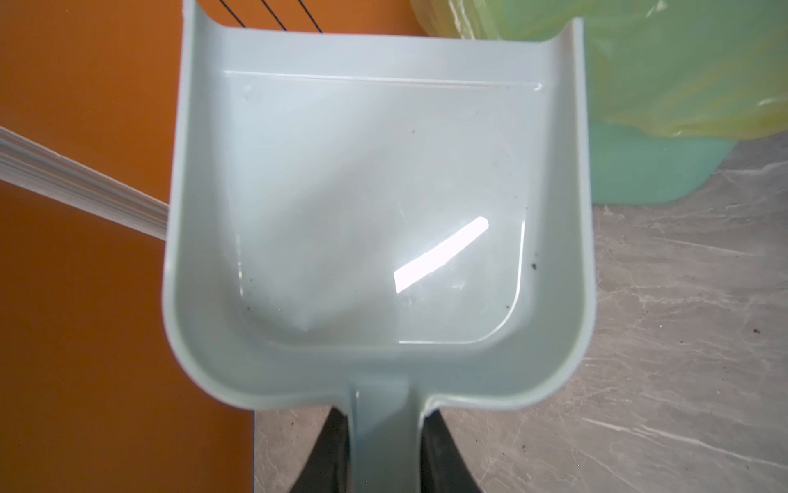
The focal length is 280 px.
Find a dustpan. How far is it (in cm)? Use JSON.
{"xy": [379, 261], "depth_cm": 10.1}
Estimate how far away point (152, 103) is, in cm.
38.1
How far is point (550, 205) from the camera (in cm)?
9.6
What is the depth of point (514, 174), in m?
0.102
